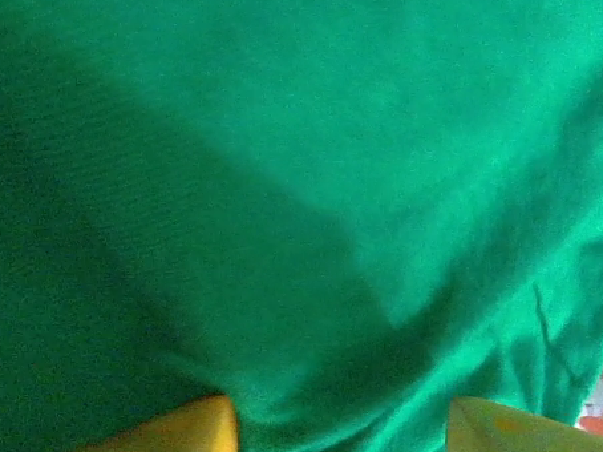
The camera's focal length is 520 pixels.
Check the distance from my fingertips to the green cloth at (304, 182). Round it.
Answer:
approx. 5 centimeters
